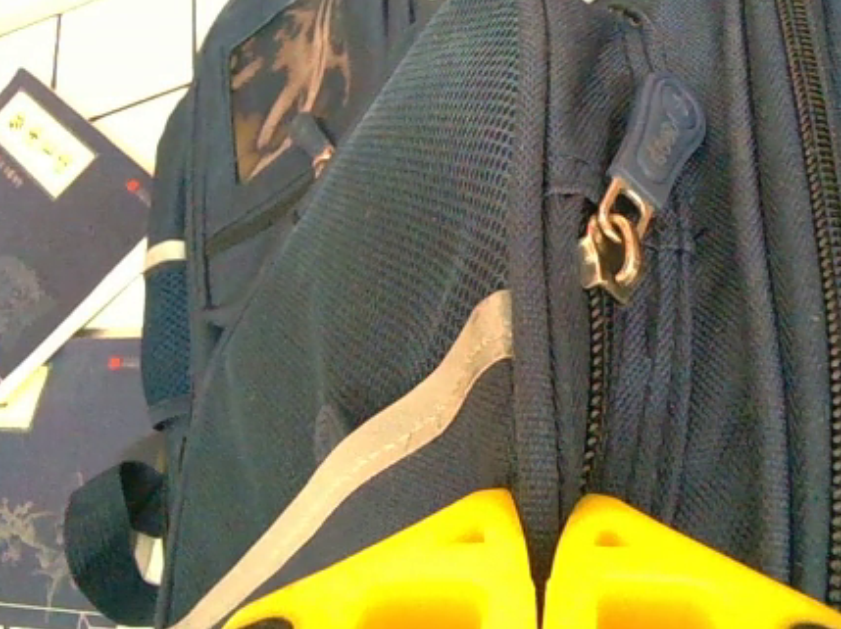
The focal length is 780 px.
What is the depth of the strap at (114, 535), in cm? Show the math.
True size ≈ 6.2 cm
Edge pixels: (114, 465), (114, 620)
Size in pixels = 620 − 465 = 155 px
Distance from the camera = focal length × true size ÷ size in pixels = 780 × 6.2 ÷ 155 = 31.2 cm
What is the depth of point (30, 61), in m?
0.495
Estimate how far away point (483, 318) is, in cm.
10.4
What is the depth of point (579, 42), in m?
0.122
